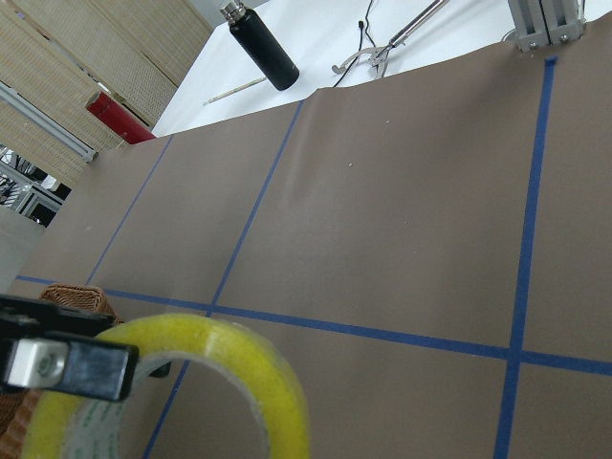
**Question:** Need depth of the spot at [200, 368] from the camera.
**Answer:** 570 mm

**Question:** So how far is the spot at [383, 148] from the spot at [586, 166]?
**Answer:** 244 mm

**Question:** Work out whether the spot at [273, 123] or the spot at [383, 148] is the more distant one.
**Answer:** the spot at [273, 123]

